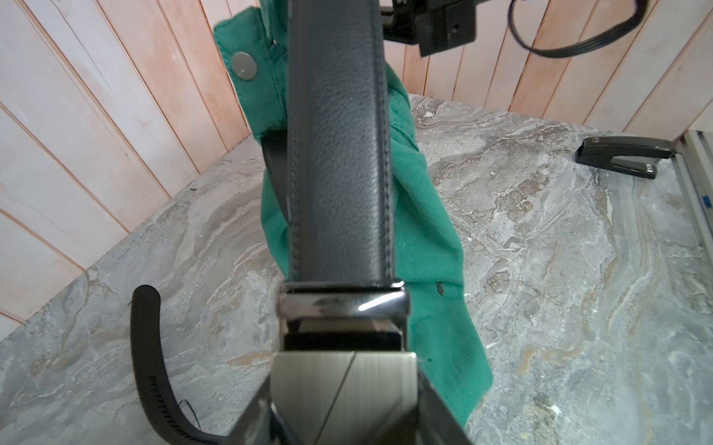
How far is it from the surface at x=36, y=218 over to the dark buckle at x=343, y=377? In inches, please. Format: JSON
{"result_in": 17}
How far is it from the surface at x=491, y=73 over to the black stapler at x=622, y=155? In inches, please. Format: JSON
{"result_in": 10}
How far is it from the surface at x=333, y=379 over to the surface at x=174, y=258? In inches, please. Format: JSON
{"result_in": 15}
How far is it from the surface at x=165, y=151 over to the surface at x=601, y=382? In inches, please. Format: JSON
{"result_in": 23}
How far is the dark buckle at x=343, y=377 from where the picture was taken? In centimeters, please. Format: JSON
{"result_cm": 7}
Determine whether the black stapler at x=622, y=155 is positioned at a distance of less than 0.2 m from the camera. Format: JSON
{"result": false}
